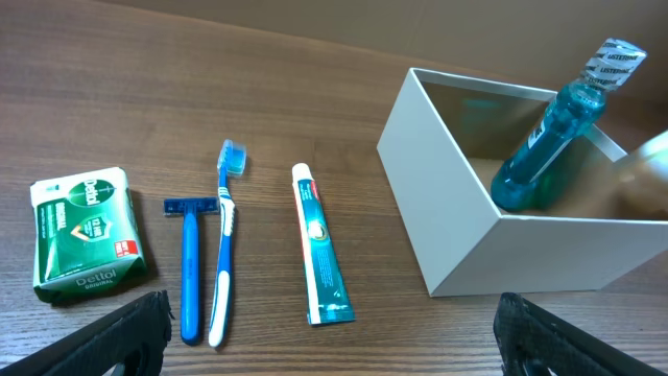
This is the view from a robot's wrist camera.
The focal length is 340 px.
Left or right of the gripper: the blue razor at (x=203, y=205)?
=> left
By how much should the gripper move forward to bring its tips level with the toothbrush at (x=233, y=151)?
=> approximately 23.4 centimetres
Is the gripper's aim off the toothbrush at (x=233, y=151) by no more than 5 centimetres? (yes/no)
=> no
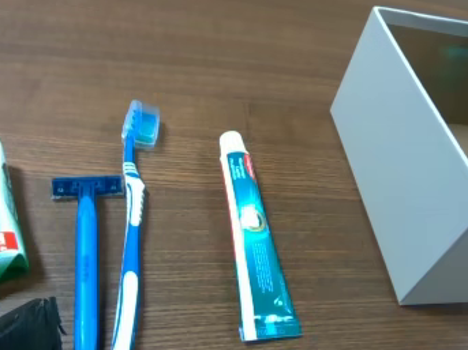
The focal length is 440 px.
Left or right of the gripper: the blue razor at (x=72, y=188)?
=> left
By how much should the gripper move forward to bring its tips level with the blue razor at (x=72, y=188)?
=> approximately 16.4 centimetres
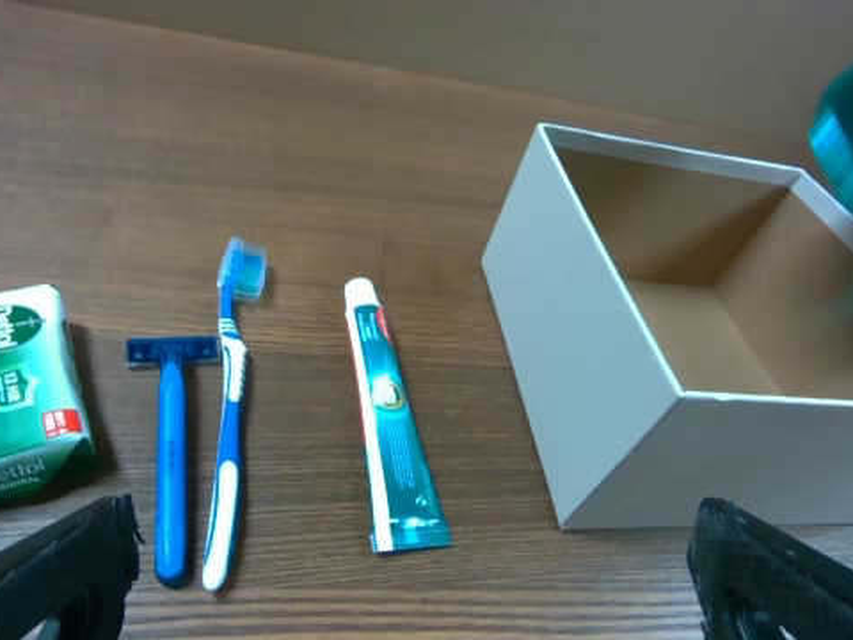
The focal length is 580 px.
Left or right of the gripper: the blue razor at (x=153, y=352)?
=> left
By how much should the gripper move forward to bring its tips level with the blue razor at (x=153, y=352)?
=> approximately 16.4 centimetres
